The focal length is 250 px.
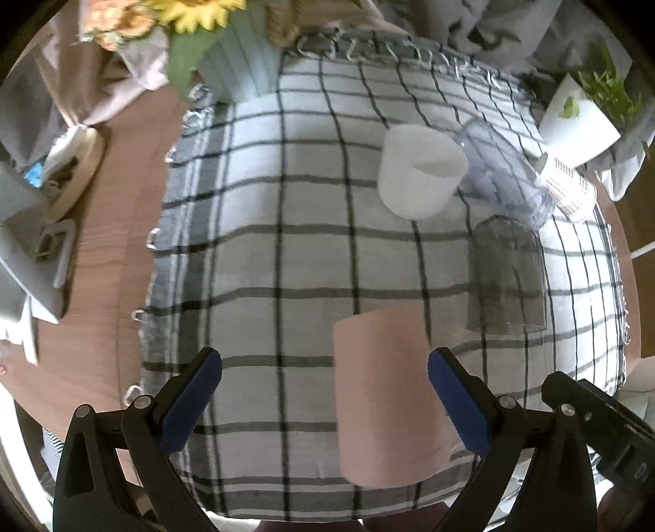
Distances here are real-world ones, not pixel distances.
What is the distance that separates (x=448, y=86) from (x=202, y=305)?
1.509ft

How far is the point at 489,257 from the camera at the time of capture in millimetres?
210

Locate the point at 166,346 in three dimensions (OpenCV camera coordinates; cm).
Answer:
(-13.7, 5.9, 18.1)

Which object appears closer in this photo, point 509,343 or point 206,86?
point 509,343

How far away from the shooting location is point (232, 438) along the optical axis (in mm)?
165

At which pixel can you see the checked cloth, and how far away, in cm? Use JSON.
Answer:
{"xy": [286, 245], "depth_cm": 20.4}

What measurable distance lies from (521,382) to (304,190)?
0.940 ft

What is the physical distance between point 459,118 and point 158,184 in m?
0.395

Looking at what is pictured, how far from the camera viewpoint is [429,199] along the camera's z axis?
175mm

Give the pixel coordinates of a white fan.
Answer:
(24,254)

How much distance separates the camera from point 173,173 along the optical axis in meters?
0.224

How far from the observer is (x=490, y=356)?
0.612 feet

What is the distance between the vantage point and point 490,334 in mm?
191

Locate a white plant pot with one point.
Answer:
(577, 119)

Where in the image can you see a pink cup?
(385,393)

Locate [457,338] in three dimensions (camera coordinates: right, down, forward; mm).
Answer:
(113, 52, 191)

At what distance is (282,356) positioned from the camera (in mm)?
184

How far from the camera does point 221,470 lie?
155mm

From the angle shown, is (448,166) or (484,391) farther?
(448,166)

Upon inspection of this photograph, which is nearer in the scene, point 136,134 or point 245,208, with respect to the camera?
point 245,208

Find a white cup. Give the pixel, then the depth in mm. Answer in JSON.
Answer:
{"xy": [417, 172], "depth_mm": 152}

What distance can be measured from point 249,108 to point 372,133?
0.154 m
